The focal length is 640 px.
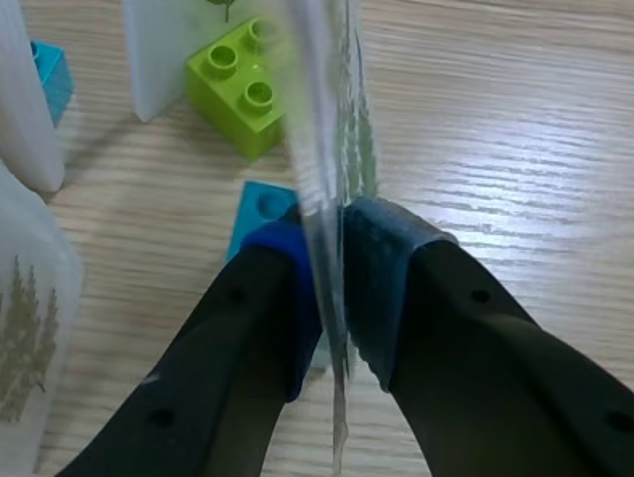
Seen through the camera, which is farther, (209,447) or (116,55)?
(116,55)

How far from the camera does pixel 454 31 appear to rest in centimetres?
22.8

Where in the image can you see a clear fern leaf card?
(317,44)

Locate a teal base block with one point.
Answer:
(258, 207)

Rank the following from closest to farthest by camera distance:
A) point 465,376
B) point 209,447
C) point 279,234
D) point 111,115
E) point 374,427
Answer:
point 209,447 < point 465,376 < point 279,234 < point 374,427 < point 111,115

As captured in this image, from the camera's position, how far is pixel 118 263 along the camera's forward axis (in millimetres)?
178

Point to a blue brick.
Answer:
[52,76]

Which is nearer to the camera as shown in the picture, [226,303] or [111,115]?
[226,303]

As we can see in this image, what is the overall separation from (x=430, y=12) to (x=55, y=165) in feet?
0.47

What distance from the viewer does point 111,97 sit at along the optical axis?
19.8 cm

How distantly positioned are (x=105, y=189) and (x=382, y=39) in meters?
0.11

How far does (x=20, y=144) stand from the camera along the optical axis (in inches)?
6.10

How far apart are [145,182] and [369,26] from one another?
9.8cm

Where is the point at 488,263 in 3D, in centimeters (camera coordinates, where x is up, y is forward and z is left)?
(-0.7, 19.4, -5.2)

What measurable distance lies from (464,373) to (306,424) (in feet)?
0.29

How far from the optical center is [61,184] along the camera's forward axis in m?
0.18

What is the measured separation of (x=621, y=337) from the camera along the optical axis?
7.62 inches

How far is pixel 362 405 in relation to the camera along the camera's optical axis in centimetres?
17.4

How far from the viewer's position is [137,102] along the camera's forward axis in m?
0.18

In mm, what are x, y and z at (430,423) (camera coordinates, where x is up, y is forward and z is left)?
(-29, 103, -18)
